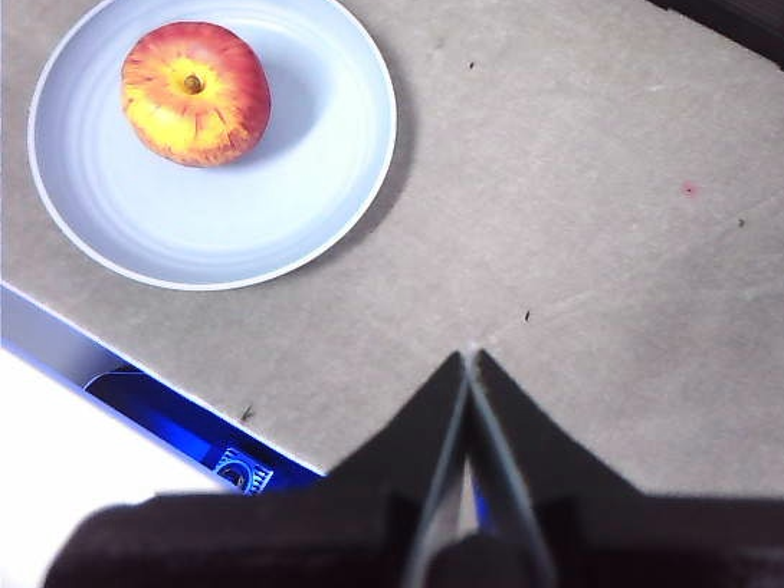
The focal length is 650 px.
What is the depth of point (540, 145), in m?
0.409
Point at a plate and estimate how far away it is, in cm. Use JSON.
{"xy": [275, 209], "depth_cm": 36.9}
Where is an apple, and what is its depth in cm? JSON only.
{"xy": [196, 92], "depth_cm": 31.0}
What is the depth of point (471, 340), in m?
0.372
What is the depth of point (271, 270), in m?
0.347
